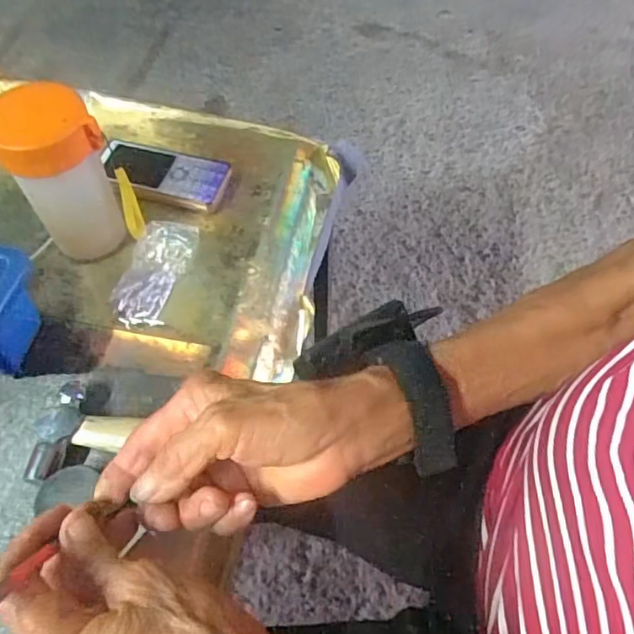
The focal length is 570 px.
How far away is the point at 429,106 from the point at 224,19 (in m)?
0.671

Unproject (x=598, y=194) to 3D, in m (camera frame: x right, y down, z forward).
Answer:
(0.630, -0.275, 1.276)

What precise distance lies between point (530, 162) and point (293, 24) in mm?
835

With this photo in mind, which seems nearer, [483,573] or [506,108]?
[483,573]

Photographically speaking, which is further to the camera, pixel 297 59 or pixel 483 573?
pixel 297 59

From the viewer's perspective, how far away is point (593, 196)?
1275 mm

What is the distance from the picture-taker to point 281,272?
50.1cm

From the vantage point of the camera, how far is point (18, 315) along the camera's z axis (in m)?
0.417

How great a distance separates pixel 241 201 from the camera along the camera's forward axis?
1.743 ft

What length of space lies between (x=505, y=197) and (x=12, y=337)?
3.659 feet

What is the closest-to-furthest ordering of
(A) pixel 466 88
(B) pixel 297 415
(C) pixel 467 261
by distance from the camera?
1. (B) pixel 297 415
2. (C) pixel 467 261
3. (A) pixel 466 88

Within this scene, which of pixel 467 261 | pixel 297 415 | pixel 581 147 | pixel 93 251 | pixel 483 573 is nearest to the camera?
pixel 297 415

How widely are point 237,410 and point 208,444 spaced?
0.062 feet

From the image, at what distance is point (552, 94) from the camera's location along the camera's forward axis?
4.924 feet

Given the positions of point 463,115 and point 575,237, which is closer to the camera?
point 575,237

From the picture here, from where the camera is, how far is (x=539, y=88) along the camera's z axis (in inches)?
59.73

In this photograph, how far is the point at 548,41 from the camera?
5.407 ft

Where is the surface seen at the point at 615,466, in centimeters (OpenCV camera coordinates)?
(12.3, 6.2, 23.5)

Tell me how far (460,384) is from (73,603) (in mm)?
192

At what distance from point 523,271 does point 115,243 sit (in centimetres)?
90.5

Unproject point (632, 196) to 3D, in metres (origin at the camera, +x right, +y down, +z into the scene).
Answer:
(0.702, -0.267, 1.266)

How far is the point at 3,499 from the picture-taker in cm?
32.2

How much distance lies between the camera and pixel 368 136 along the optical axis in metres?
1.393
